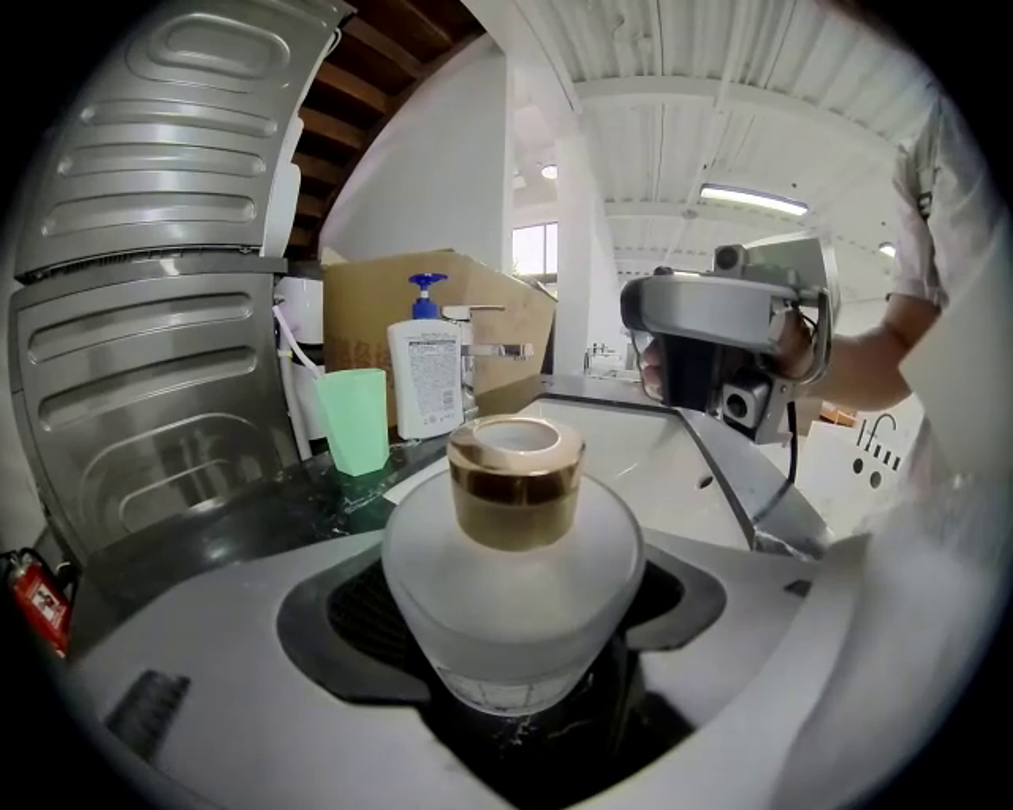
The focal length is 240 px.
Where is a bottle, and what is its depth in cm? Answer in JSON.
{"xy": [423, 344], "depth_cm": 26.4}
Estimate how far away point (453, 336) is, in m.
0.29
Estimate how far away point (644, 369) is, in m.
0.15
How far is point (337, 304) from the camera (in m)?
0.53
